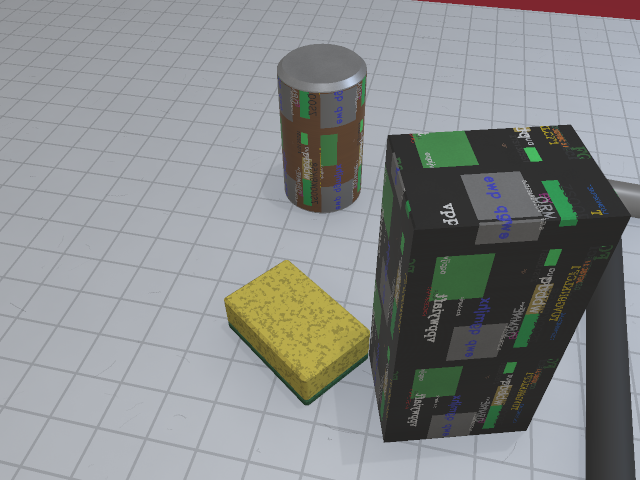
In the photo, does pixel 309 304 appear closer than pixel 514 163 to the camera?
No

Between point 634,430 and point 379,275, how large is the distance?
0.614 feet

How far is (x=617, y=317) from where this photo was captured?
1.284 feet

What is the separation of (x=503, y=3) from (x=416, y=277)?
8.543 feet

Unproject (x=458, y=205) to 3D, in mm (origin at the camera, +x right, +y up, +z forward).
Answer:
(56, 14, 241)

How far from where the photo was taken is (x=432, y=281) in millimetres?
255

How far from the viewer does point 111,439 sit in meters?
0.36

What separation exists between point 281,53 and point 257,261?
32.9 cm

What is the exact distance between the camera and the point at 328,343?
372 mm

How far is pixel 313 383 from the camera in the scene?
363 mm

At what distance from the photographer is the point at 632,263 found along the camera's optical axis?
45.9 centimetres

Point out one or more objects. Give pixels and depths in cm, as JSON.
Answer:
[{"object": "sponge", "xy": [297, 330], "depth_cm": 37.9}, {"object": "box", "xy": [483, 274], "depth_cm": 25.5}]

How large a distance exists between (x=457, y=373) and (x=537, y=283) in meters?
0.07

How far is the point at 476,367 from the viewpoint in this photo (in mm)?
307

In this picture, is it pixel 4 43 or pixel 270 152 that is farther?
pixel 4 43

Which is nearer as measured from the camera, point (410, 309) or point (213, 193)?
point (410, 309)

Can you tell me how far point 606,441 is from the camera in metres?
0.33

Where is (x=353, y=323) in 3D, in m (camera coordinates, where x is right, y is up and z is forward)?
(0.021, -0.053, 0.383)
